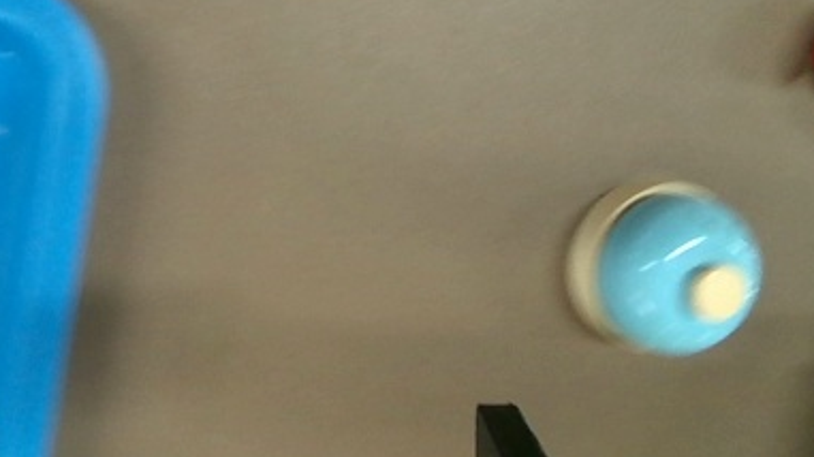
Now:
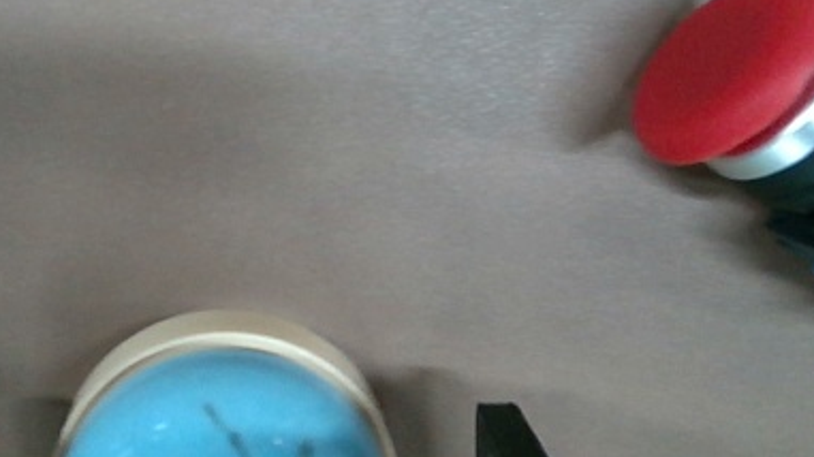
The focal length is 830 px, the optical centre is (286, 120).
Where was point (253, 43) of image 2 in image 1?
[649, 48]
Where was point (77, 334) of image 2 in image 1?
[576, 199]
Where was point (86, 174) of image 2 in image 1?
[578, 119]
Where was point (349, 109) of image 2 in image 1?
[691, 76]
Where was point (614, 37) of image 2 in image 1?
[802, 29]
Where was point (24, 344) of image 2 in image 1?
[552, 207]
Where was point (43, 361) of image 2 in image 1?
[561, 215]
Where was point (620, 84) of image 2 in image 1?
[805, 52]
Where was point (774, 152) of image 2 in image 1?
out of view
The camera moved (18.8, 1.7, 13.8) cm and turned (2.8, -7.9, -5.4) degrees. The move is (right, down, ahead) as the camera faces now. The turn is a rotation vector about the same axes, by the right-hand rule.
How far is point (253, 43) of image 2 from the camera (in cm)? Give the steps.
Match in image 1: (649, 48)
Lens distortion: small
With the camera's turn undone = (649, 48) rotated by (-2.8, 7.9, 5.4) degrees = (798, 127)
Disparity in x = 798 - 253 = 545 px
Pixels from centre = 798 - 286 = 512 px
Depth = (focal length × move right - pixels from centre × move ahead) / disparity = (830 × 18.8 - 512 × 13.8) / 545 = (15604 - 7065.6) / 545 = 8538.4 / 545 = 15.7 cm
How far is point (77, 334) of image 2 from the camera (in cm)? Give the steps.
Match in image 1: (576, 199)
Lens distortion: small
With the camera's turn undone = (576, 199) rotated by (-2.8, 7.9, 5.4) degrees = (703, 281)
Disparity in x = 703 - 77 = 626 px
Pixels from centre = 703 - 286 = 417 px
Depth = (focal length × move right - pixels from centre × move ahead) / disparity = (830 × 18.8 - 417 × 13.8) / 626 = (15604 - 5754.6) / 626 = 9849.4 / 626 = 15.7 cm
